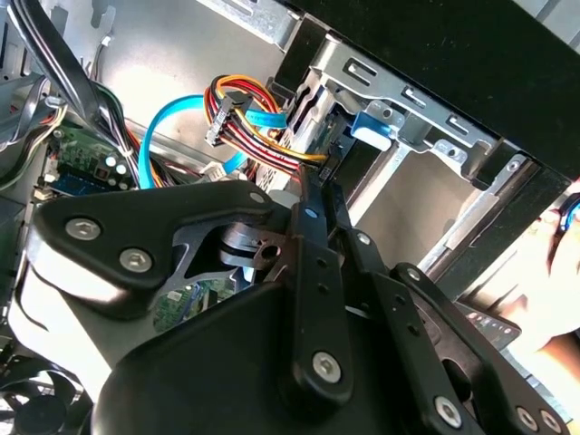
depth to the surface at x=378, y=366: 7.8 cm
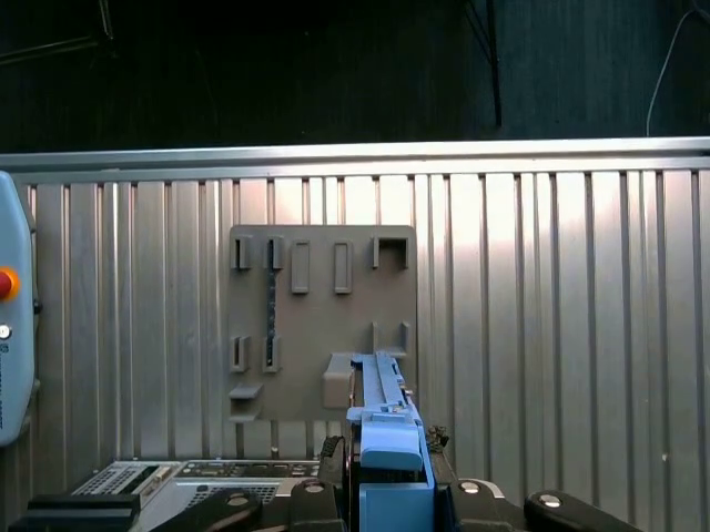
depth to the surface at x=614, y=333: 48.4 cm
